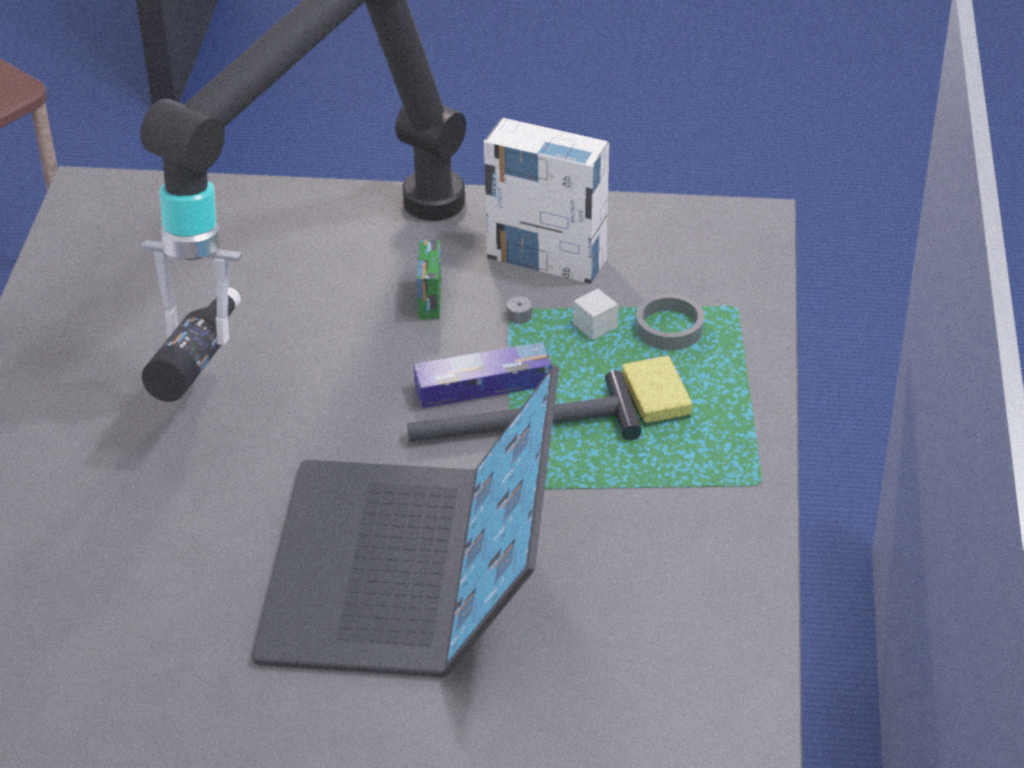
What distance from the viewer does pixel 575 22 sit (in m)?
4.86

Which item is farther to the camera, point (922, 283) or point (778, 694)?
point (922, 283)

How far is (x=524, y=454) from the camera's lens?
97.18 inches

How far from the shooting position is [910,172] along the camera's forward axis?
14.430ft

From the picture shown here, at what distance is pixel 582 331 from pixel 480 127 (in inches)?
69.18

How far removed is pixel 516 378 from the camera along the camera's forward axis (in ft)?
9.04

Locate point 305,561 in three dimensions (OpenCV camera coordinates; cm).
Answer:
(-25.0, 21.5, 253.0)

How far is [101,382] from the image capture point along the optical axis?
9.185 feet

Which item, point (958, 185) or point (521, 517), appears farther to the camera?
point (958, 185)

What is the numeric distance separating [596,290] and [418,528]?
1.582 ft

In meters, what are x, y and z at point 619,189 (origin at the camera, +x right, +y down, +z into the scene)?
(0.225, -0.407, 4.367)

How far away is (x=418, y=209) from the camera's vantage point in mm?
3048

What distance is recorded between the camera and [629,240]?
3018 millimetres

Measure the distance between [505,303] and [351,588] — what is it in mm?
580

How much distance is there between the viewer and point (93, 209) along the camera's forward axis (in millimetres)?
3092

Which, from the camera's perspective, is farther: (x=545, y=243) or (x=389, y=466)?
(x=545, y=243)

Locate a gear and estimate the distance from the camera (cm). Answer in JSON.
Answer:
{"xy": [519, 310], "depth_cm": 286.6}

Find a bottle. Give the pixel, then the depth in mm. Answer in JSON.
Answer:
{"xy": [185, 352], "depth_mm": 2631}

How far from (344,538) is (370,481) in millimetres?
103
